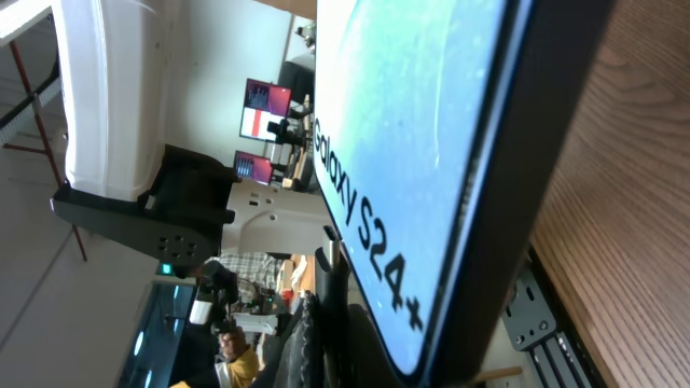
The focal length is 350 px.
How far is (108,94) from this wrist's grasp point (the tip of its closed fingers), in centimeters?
22.0

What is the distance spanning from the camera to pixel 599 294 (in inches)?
13.21

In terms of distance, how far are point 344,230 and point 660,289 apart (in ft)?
1.167

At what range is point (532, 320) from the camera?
381 millimetres

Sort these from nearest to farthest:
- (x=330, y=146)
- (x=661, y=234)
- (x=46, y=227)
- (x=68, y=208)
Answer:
(x=330, y=146)
(x=68, y=208)
(x=661, y=234)
(x=46, y=227)

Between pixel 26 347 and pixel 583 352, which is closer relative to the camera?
pixel 583 352

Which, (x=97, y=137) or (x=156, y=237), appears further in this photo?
(x=156, y=237)

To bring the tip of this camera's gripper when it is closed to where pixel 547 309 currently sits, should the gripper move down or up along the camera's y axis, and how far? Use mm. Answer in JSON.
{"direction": "down", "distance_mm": 89}

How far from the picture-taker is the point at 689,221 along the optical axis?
0.922 ft

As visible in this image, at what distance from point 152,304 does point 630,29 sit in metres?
4.950

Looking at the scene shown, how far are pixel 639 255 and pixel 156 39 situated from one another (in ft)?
1.387

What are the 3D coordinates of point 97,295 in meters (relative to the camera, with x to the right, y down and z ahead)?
(-2.773, 1.175, 3.938)

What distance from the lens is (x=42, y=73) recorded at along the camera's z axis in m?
3.218

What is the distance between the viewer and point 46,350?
3458 millimetres

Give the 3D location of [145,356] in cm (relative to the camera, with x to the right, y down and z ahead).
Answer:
(-223.4, 186.0, 393.9)

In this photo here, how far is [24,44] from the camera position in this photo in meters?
3.032

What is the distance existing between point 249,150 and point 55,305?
262.1 cm

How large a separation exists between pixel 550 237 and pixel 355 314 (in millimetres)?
399

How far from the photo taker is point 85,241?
13.461 feet

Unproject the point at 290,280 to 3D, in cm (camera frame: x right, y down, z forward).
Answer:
(-29.4, 50.8, 201.3)

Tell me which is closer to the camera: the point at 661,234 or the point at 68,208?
the point at 68,208

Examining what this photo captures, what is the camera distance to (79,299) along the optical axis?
381.9 centimetres

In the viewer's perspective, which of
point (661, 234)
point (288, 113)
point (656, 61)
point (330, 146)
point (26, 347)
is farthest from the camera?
point (26, 347)

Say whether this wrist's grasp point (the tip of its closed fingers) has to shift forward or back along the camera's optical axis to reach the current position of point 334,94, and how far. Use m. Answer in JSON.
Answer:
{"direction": "back", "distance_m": 0.023}

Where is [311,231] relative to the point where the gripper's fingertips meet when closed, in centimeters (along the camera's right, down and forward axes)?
(-3.0, 0.3, 25.2)

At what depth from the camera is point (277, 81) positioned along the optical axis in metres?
3.564

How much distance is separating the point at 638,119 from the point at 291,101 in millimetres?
2892
